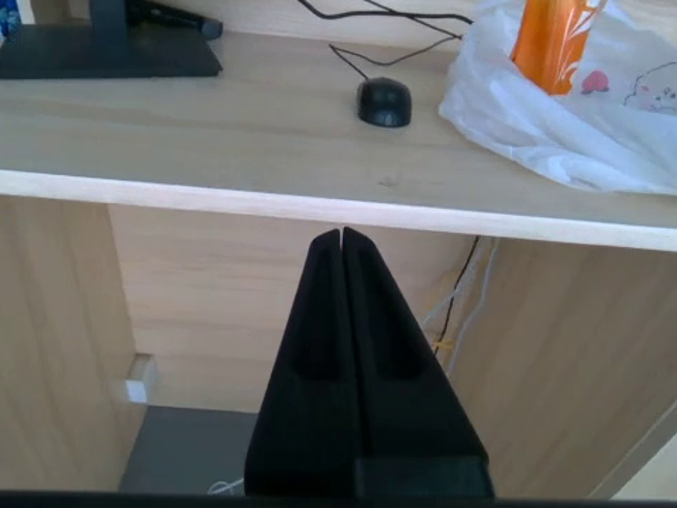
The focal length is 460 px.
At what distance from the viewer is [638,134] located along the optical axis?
13.35 inches

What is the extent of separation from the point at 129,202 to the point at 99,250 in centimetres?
55.0

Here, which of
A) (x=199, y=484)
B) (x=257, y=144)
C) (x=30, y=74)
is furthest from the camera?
(x=199, y=484)

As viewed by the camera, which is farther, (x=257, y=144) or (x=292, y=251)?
(x=292, y=251)

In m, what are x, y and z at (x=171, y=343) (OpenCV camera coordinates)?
(-0.384, 0.205, 1.025)

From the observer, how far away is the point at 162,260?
0.889 meters

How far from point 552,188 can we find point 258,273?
25.74 inches

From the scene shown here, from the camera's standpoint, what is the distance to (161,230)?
2.789ft

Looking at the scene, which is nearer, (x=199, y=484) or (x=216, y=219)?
(x=216, y=219)

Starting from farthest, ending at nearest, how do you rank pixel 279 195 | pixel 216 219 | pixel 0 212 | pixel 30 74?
pixel 216 219 → pixel 0 212 → pixel 30 74 → pixel 279 195

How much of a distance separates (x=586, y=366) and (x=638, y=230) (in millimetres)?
327

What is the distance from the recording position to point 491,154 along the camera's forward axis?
1.348 feet

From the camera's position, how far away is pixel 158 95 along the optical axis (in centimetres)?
44.2

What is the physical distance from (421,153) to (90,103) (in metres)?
0.296

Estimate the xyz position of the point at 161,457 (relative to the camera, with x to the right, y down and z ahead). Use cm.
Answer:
(-42.4, 48.3, 106.3)

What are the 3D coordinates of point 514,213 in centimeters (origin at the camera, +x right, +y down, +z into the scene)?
(11.7, -2.7, 33.1)

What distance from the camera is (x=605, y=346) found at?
577 millimetres

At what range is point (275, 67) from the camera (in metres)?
0.550

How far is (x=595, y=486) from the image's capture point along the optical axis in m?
0.575

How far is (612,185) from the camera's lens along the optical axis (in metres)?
0.367

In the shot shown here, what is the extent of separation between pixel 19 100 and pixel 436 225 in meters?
0.376

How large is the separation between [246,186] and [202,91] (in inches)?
8.04

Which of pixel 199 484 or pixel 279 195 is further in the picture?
pixel 199 484
